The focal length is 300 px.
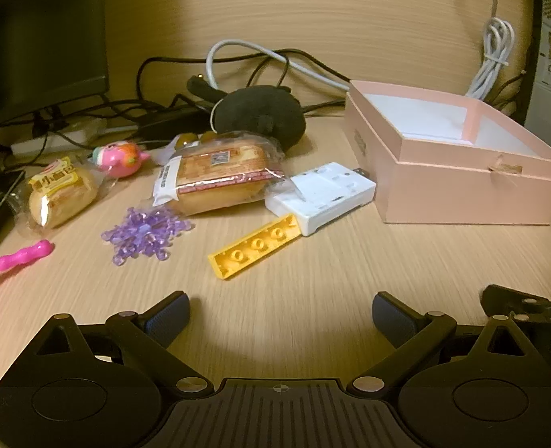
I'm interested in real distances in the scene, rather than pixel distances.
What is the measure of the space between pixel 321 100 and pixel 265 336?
0.341m

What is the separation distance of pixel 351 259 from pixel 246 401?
0.153 metres

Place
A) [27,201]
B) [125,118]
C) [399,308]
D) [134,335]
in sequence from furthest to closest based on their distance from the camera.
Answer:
[125,118] → [27,201] → [399,308] → [134,335]

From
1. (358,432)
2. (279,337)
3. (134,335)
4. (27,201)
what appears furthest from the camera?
(27,201)

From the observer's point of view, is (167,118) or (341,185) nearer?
(341,185)

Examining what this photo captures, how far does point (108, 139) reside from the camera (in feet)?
1.227

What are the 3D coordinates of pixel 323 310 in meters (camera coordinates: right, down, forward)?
(0.027, 0.050, 0.168)

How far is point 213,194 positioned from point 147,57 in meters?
0.288

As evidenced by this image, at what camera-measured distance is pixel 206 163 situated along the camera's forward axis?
8.36 inches

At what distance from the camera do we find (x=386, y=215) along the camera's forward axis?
0.705 feet

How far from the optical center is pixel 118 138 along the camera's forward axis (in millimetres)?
374

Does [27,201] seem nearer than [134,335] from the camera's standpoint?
No

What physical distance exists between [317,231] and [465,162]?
12.1 cm

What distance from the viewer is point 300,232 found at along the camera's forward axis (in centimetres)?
20.7

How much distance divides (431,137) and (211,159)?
0.957 ft

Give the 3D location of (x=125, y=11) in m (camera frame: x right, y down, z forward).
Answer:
(-0.205, -0.291, 0.300)

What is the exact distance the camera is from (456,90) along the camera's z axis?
0.363 meters

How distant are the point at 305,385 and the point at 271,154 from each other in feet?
0.599

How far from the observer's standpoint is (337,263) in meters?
0.195

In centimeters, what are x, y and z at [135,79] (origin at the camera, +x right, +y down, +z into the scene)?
(-20.1, -20.7, 36.6)

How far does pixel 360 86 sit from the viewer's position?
32.3 cm

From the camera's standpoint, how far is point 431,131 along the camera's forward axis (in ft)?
1.139

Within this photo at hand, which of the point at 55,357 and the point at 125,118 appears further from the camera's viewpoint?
the point at 125,118
